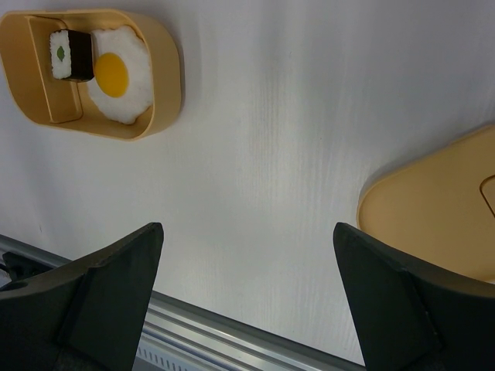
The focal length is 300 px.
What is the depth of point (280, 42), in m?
0.22
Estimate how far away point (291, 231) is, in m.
0.28
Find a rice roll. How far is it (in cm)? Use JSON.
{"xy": [71, 48], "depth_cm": 26.3}
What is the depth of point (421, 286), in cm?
7.3
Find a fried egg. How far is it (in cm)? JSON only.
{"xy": [121, 86], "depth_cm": 28.2}
